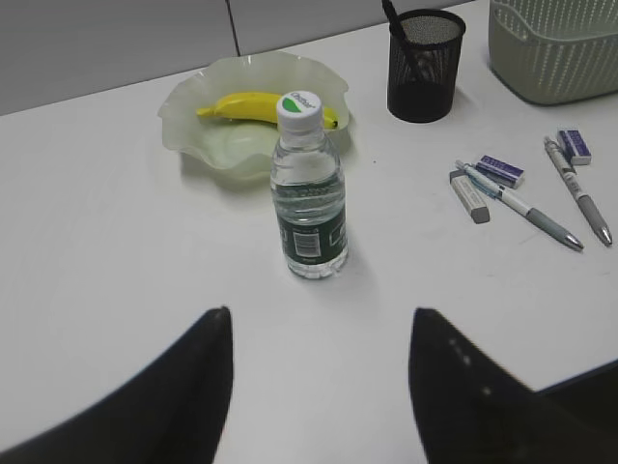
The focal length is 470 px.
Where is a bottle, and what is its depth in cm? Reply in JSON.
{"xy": [307, 186], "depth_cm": 33.9}
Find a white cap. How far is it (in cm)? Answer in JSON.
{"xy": [299, 108], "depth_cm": 31.1}
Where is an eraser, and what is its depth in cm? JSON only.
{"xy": [462, 186], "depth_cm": 47.9}
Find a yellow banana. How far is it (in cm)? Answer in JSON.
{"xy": [243, 105], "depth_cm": 56.6}
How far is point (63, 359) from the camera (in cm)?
39.5
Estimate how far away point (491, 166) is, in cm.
49.0
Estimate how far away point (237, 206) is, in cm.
49.7
